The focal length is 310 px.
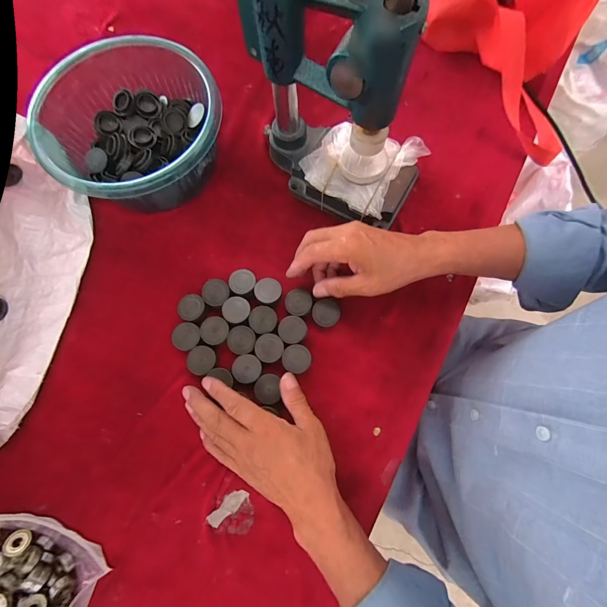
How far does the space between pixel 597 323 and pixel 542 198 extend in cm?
58.3

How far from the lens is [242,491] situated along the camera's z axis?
1.090 ft

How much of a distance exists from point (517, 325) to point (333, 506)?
38.9 centimetres

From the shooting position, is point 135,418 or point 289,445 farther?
point 135,418

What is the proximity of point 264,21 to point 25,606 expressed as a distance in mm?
563

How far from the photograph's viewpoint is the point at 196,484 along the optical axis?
1.096 ft

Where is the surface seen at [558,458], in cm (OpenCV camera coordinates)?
(18.5, 11.3, 22.4)

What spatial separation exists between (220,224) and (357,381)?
26.7 cm

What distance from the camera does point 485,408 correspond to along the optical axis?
0.308m

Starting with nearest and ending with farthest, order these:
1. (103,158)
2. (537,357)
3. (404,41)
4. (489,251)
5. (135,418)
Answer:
1. (404,41)
2. (537,357)
3. (489,251)
4. (135,418)
5. (103,158)

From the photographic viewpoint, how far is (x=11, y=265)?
394 millimetres

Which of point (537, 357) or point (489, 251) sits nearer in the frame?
point (537, 357)

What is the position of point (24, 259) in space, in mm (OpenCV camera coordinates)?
(-356, -57, 394)

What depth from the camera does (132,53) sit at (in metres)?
0.382

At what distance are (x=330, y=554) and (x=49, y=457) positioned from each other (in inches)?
12.59

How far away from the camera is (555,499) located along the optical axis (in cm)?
21.4

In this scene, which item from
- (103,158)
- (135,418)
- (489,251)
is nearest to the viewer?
(489,251)

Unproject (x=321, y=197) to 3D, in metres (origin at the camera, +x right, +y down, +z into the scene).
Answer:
(0.023, -0.135, 0.394)

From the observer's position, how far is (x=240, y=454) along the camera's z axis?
0.307 metres

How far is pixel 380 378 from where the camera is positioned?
0.357 meters

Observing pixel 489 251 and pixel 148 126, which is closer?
pixel 489 251

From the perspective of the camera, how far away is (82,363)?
372 mm

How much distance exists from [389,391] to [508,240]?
202 millimetres
